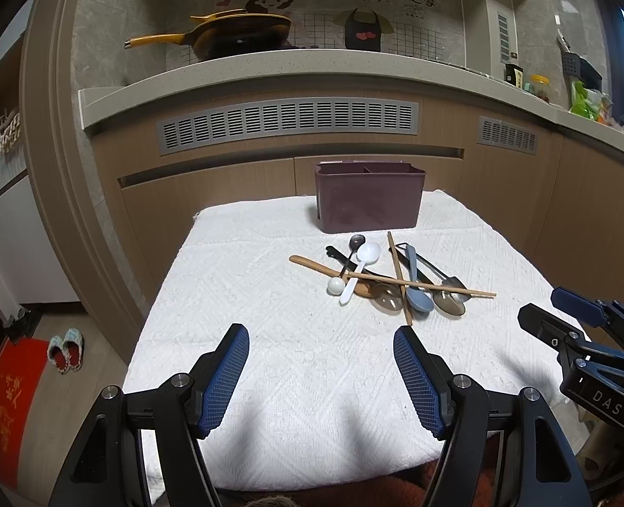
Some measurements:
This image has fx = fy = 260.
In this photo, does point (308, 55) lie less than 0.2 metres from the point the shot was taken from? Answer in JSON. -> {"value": false}
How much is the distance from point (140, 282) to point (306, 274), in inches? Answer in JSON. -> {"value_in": 23.9}
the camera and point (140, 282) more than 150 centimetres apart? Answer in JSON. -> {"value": false}
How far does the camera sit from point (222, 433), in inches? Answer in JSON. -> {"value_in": 6.8}
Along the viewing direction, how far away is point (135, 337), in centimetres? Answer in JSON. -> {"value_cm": 62.3}
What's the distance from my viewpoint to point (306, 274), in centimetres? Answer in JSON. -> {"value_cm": 35.3}
